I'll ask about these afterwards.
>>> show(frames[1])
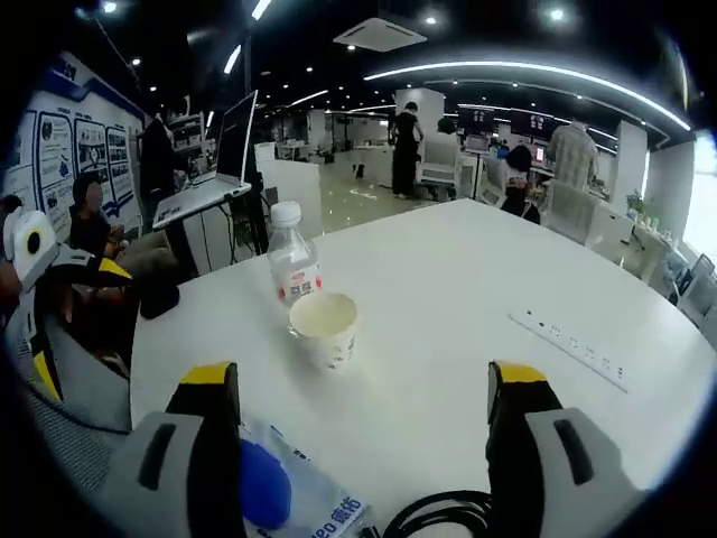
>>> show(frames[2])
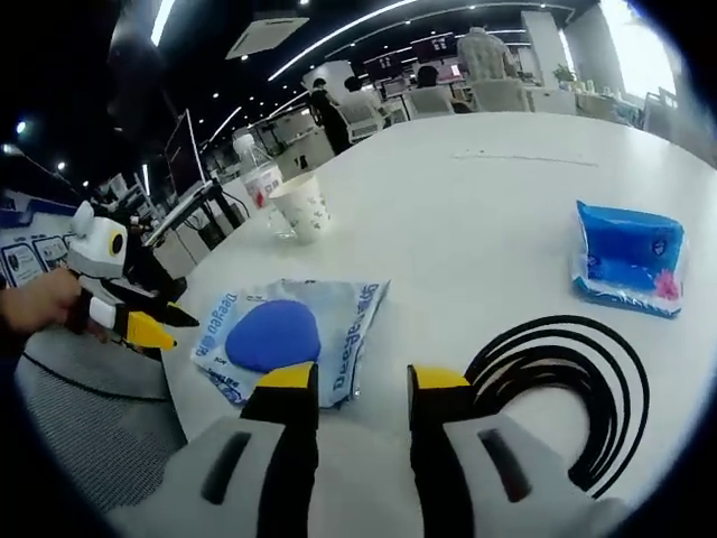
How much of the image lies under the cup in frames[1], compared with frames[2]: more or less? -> less
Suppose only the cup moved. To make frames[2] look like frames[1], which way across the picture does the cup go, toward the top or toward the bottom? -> toward the bottom
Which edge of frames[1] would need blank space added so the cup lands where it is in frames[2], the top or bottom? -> bottom
